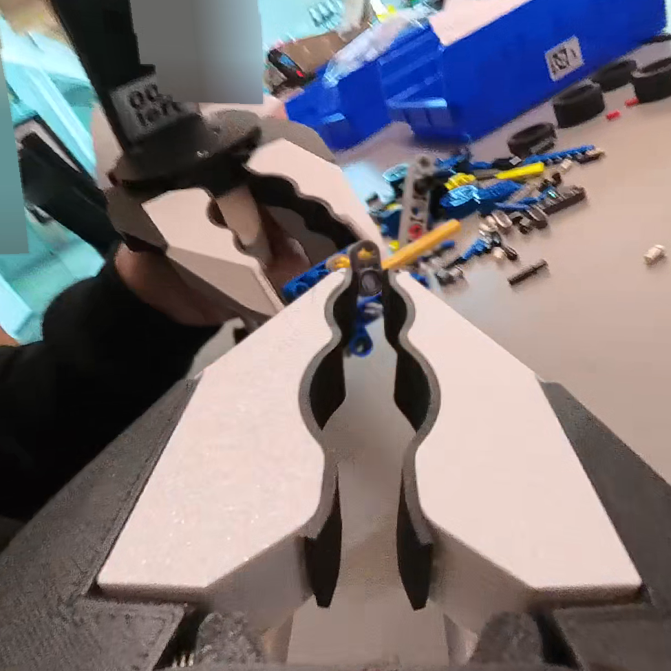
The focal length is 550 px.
Estimate the distance from the camera to point column 452, row 34. Round it. 66 cm or so.
How much farther away does point column 78, row 148 sit than point column 314, row 173? Round it. 458 cm behind.
Looking at this photo, what's the depth of point column 27, row 322? Round it. Point column 27, row 322 sits about 477 cm away.
Give me the range from the camera to point column 86, row 211. Round it. I'd estimate 124 cm.
